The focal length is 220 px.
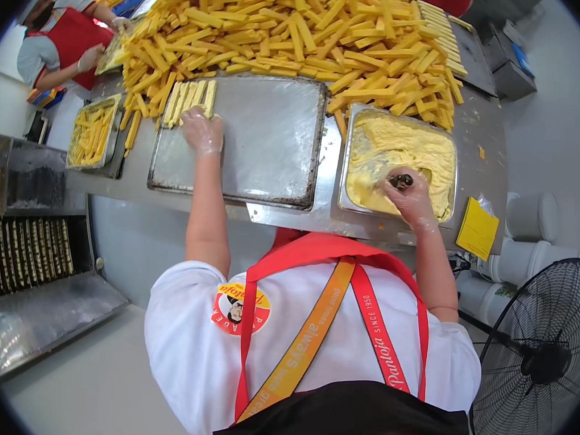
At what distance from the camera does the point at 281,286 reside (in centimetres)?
24.2

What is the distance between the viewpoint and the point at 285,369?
157 mm

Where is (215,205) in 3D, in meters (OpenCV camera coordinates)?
(-0.145, -0.023, 0.416)

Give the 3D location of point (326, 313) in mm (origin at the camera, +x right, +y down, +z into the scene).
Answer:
(38, 102, 220)

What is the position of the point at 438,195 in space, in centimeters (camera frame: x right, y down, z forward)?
(37.4, -5.4, 46.8)

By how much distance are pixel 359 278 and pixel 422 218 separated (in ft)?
0.60

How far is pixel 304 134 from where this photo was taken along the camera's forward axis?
520 millimetres

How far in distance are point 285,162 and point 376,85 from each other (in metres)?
0.31

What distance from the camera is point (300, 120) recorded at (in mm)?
526

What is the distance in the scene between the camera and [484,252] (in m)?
0.51

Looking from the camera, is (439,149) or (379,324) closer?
(379,324)

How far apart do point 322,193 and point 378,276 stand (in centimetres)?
31.2

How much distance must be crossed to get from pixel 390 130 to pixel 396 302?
42.7 centimetres

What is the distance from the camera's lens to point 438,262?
333 millimetres

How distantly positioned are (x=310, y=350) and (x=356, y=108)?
500mm

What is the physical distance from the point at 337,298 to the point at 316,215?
333 mm

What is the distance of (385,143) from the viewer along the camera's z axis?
0.51m

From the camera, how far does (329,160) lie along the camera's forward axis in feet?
1.80

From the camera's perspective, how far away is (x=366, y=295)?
0.801ft
